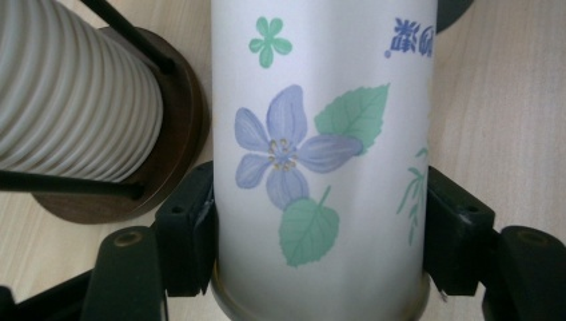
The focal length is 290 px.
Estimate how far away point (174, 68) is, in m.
0.15
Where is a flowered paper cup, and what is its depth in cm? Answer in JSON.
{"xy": [323, 63], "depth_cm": 4.6}
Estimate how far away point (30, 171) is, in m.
0.10
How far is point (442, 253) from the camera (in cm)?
6.5
